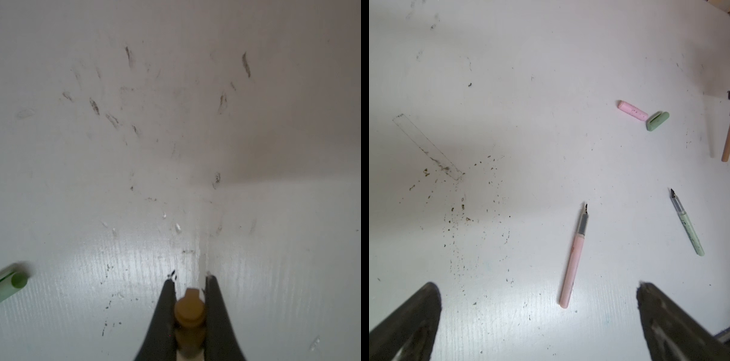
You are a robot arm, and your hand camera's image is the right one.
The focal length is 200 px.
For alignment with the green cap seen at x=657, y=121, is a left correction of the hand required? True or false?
False.

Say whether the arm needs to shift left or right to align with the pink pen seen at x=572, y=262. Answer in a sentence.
Aligning the TCP with the pink pen seen at x=572, y=262 requires a shift to the right.

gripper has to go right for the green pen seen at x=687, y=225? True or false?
True.

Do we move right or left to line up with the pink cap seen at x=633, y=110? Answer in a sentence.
The pink cap seen at x=633, y=110 lies to the gripper's right.

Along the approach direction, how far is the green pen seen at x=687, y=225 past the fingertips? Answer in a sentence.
The approach depth from the fingertips to the green pen seen at x=687, y=225 is about 21.5 centimeters.

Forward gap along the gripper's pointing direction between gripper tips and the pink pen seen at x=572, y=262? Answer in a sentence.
The gripper's remaining advance to be level with the pink pen seen at x=572, y=262 is 12.0 centimeters.

